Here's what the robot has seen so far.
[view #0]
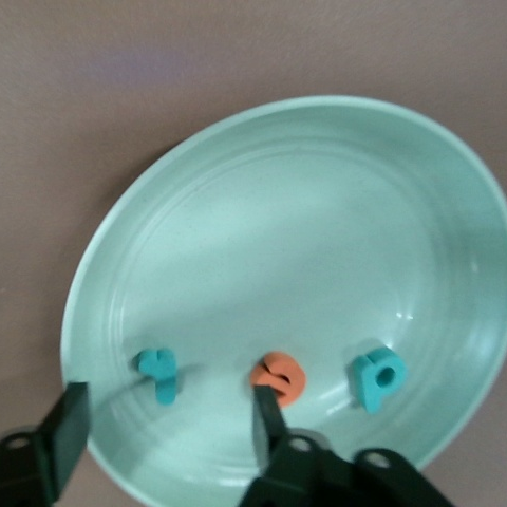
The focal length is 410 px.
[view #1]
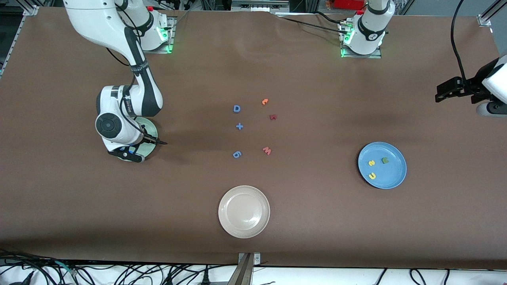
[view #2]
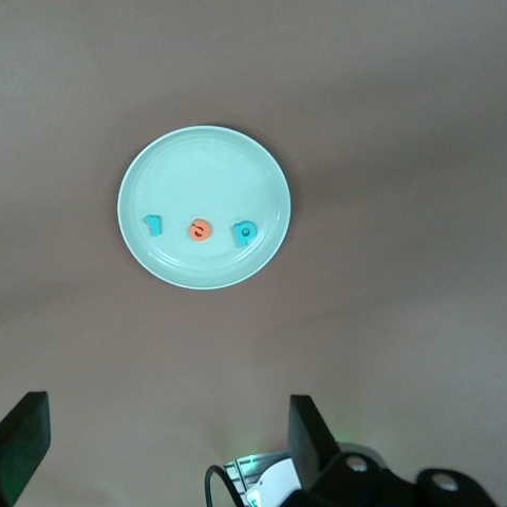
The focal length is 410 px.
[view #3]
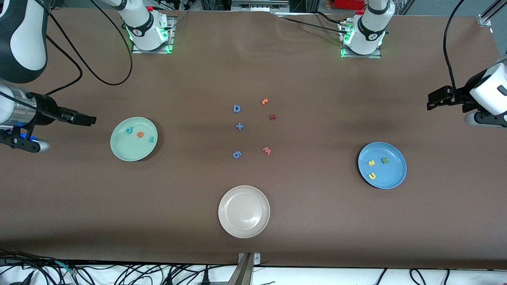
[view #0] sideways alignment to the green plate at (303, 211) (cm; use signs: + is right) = 6
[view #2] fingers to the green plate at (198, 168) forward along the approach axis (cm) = 32
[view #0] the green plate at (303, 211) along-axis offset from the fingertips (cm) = 2
